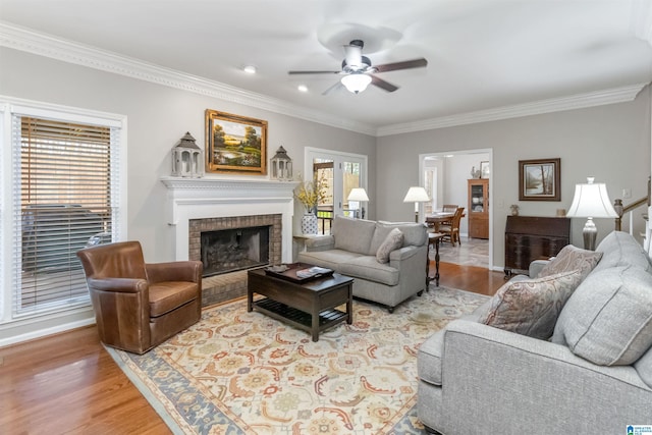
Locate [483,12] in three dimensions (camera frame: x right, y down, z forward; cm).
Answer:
(122, -159, 253)

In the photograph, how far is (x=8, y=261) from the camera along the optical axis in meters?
2.83

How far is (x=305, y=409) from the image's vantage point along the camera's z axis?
1.97 m

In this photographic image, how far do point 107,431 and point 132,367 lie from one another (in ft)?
2.26

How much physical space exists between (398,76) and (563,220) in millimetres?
3228

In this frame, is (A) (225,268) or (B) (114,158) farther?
(A) (225,268)

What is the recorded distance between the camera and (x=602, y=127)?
15.0 ft

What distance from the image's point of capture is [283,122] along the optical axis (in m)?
5.10

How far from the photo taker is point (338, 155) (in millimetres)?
6078

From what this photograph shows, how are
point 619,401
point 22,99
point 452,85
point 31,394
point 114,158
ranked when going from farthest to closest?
point 452,85 → point 114,158 → point 22,99 → point 31,394 → point 619,401

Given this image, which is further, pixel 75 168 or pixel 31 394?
pixel 75 168

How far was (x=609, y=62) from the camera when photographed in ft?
11.4

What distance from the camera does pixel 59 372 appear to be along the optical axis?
240cm

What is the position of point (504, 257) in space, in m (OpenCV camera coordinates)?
(2.89, 0.64, 5.27)

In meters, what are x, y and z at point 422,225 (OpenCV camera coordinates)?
(1.19, 0.10, 4.02)

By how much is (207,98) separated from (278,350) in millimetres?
3219

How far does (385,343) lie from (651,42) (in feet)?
10.5

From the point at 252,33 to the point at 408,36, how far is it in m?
1.39

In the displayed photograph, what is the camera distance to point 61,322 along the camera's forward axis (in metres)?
3.13

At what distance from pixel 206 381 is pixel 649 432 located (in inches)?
90.3

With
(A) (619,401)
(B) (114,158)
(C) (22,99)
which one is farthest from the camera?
(B) (114,158)

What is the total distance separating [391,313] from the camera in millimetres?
3523

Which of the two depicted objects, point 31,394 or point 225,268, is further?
point 225,268
